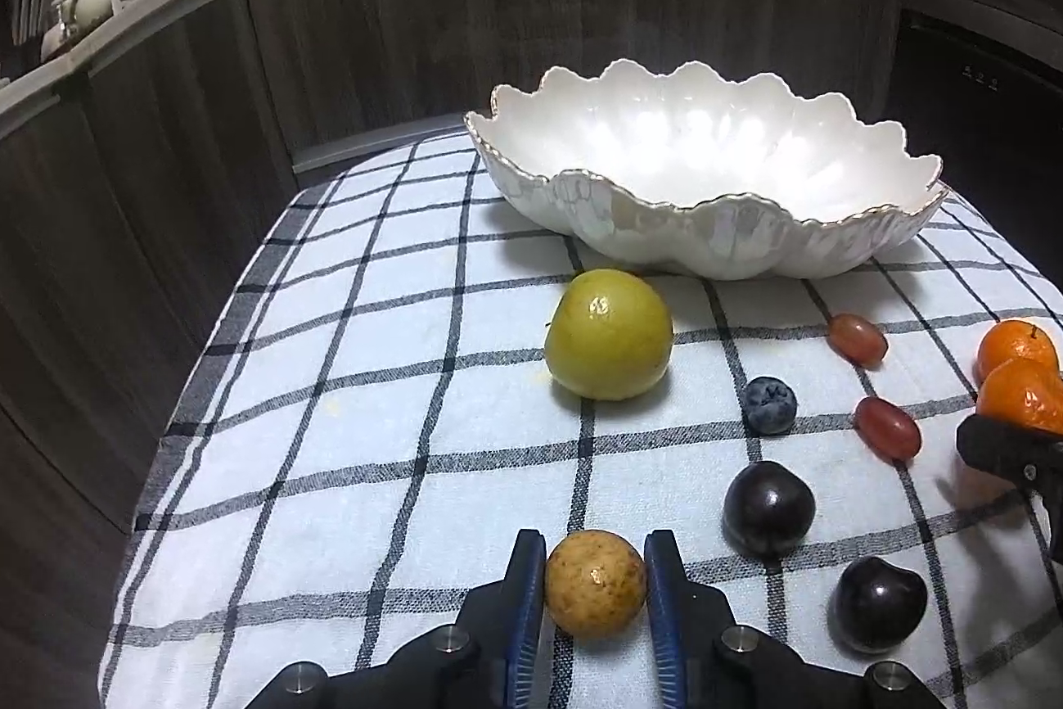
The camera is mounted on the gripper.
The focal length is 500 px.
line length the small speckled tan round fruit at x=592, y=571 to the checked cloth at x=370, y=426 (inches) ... 4.7
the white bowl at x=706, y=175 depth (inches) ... 12.8
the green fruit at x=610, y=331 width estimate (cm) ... 4.2
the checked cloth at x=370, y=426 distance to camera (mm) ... 186
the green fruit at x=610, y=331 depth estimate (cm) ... 16.4
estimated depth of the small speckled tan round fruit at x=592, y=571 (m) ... 0.111
